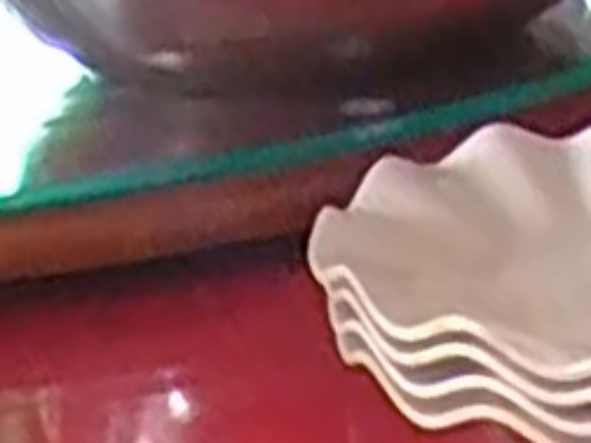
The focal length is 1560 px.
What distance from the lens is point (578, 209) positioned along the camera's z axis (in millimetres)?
523

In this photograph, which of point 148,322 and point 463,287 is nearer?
point 463,287

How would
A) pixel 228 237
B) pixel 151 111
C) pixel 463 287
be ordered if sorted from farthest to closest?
pixel 151 111, pixel 228 237, pixel 463 287

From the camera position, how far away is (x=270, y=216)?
57.5 cm

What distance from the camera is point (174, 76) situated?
66.4 centimetres

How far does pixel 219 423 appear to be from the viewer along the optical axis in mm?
719

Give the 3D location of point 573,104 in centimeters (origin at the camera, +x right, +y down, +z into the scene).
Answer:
(11.1, -4.7, 62.1)

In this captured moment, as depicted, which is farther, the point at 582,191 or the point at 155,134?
the point at 155,134

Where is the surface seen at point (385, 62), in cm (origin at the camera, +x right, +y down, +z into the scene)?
(3.7, -6.5, 63.3)

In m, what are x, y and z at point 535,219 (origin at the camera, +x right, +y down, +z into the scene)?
(0.081, -0.001, 0.523)

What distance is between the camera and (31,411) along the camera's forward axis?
0.790 metres

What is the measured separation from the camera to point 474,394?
0.401m

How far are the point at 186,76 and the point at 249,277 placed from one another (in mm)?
95

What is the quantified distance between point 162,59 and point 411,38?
109mm

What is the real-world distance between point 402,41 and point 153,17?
0.336 feet

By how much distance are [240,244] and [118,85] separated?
4.91 inches

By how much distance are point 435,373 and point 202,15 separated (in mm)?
242

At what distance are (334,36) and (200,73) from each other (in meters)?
0.075

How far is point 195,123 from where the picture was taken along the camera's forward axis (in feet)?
2.229

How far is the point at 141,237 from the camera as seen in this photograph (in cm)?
57.2

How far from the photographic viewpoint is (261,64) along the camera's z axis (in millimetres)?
629

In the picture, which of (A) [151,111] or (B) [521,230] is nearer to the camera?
(B) [521,230]

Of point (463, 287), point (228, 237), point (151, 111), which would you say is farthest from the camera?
point (151, 111)
